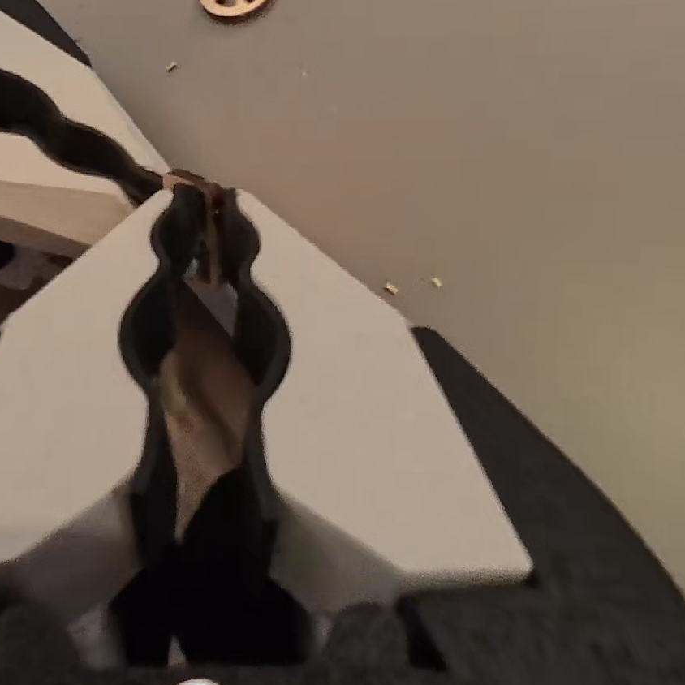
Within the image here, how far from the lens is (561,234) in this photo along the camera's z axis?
0.177 meters

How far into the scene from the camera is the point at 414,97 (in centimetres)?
19.0

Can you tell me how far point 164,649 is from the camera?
156 millimetres

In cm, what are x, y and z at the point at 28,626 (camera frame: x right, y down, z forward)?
(-2.9, 2.5, 5.7)

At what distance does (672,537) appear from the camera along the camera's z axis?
15.8cm

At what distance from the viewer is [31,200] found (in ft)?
0.445

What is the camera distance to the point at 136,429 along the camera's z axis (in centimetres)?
7.7

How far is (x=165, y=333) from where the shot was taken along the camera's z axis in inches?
4.05

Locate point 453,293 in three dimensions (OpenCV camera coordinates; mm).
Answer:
(25, -14, 174)

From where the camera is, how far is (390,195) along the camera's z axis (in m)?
0.182

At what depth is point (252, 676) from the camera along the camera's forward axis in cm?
5.5

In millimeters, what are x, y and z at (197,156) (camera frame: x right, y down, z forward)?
(-45, -58, 189)
